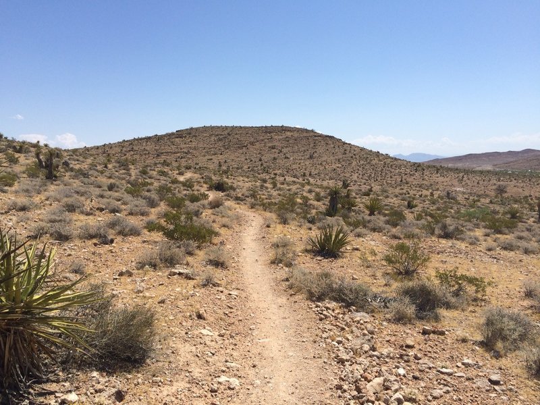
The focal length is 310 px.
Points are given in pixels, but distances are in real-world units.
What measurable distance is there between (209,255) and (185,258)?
2.28 feet

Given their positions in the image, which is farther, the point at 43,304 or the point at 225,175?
the point at 225,175

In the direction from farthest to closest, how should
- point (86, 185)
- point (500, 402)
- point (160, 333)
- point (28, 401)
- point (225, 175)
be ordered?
point (225, 175)
point (86, 185)
point (160, 333)
point (500, 402)
point (28, 401)

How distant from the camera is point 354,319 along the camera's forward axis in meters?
6.06

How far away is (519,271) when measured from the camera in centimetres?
993

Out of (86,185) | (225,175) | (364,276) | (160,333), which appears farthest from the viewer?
(225,175)

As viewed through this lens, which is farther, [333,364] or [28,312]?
[333,364]

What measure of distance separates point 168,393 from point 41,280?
6.41 feet

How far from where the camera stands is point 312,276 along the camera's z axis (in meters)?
7.85

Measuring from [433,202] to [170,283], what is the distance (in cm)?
2713

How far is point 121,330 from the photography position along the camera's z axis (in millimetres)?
4105

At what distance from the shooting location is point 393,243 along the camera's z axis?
1249 cm

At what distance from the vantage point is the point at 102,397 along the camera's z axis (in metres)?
3.30

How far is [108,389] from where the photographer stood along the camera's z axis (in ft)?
11.3

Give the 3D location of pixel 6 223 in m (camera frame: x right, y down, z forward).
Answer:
(-7.61, 0.59, 9.00)

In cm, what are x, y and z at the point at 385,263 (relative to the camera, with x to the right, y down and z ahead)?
(366, 193, 984)

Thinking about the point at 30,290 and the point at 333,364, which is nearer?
the point at 30,290

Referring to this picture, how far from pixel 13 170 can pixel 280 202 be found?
601 inches

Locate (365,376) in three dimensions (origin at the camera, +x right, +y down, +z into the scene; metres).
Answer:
(1.35, 2.46, 4.40)

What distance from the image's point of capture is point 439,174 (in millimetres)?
53750

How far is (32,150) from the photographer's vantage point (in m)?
26.9

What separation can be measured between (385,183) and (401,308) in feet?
127

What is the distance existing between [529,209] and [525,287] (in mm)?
24709
